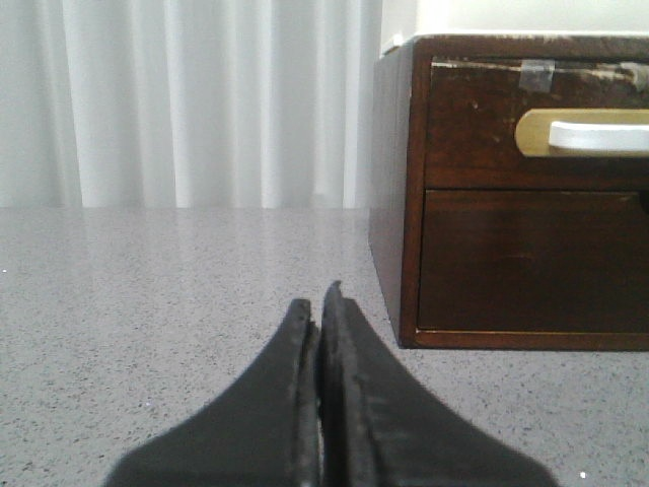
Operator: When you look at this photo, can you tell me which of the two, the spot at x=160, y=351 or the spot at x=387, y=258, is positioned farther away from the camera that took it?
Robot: The spot at x=387, y=258
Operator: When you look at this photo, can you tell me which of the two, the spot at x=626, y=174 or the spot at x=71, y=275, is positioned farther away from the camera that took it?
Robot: The spot at x=71, y=275
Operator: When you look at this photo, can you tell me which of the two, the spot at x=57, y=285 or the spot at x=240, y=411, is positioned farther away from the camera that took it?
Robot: The spot at x=57, y=285
